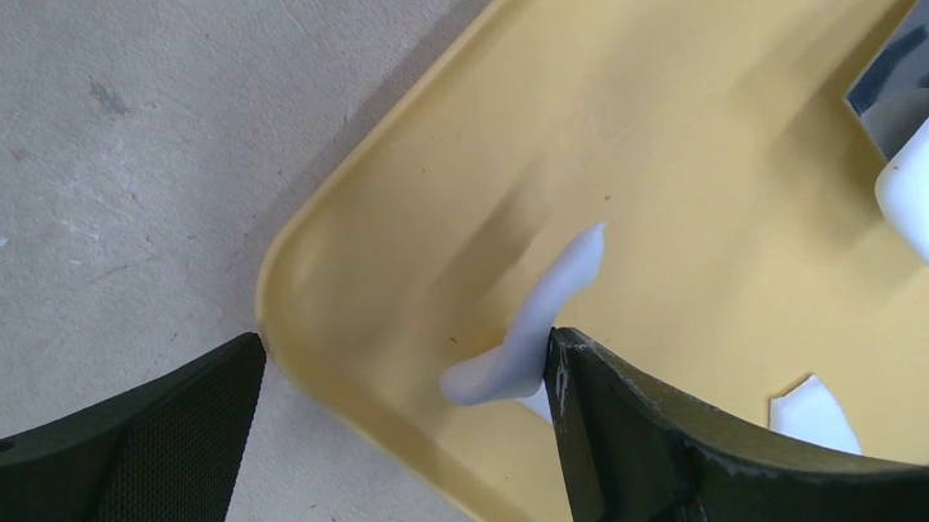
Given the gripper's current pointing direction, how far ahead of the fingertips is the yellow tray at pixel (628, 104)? 60 mm
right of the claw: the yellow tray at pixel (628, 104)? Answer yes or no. yes
